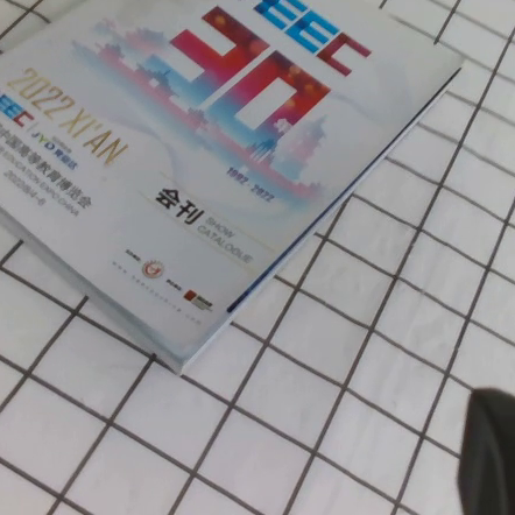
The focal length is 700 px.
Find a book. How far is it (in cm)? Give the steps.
Location: (163, 141)
Opposite edges: (81, 6), (317, 223)
Size in pixels = sqrt((317 - 81)^2 + (223 - 6)^2) = 321 px
Real size ≈ 20.7 cm
Distance = focal length * real size / size in pixels = 700 * 20.7 / 321 = 45.1 cm
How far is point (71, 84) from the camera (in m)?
0.427
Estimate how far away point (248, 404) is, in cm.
36.7
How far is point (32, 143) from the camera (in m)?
0.402
